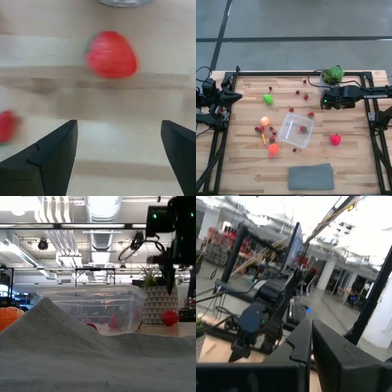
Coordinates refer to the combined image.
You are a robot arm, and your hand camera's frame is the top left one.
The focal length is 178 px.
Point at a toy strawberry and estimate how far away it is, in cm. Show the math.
Location: (111, 55)
Opposite edges: (111, 30), (111, 78)
Span in pixels = 78 - 30 = 48 px
Physical span ~ 4.3 cm
Depth = focal length * physical span / span in pixels = 178 * 4.3 / 48 = 15.9 cm
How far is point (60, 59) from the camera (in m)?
0.19
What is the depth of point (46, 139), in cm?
7.7
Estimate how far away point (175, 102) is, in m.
0.19
